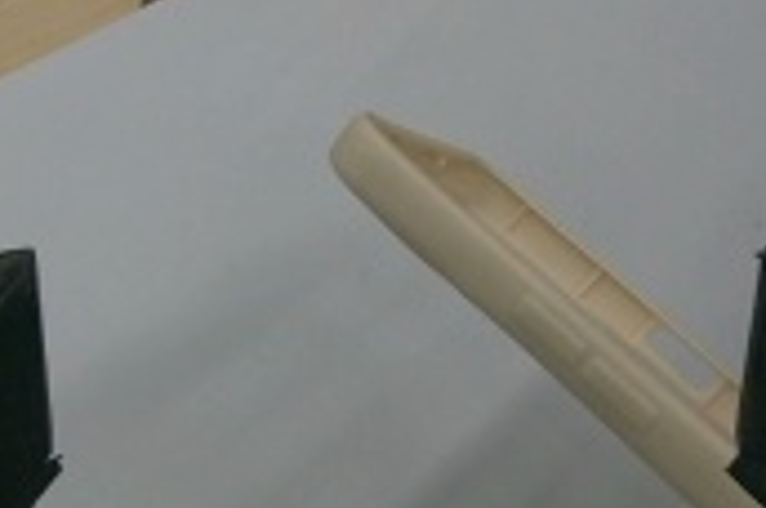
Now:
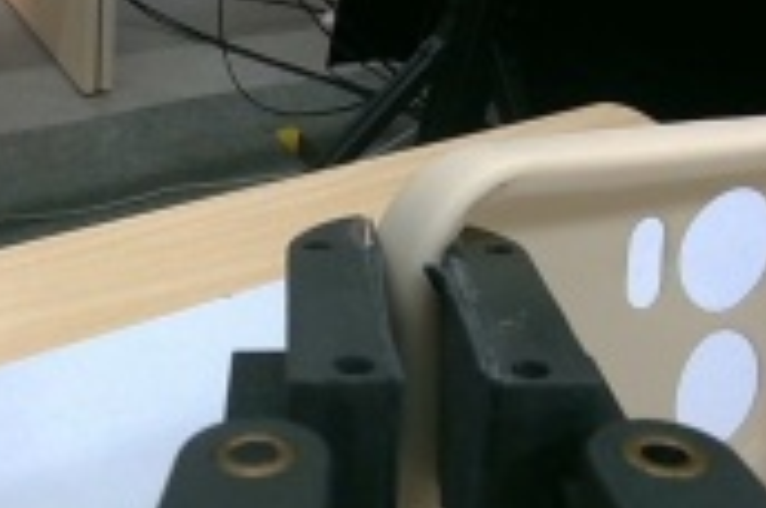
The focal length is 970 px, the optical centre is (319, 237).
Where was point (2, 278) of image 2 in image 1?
out of view
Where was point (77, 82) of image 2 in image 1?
out of view
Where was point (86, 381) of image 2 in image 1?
out of view
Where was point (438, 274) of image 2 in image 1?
on the gripper
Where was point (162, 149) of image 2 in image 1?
out of view
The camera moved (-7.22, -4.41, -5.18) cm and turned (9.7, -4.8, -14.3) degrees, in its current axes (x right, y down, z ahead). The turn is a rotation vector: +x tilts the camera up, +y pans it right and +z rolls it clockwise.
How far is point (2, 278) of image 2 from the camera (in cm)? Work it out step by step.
Match in image 1: out of view, so can't triangulate
Depth ~ 47.6 cm
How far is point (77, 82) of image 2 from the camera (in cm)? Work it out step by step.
Match in image 1: out of view, so can't triangulate
Depth ~ 189.5 cm
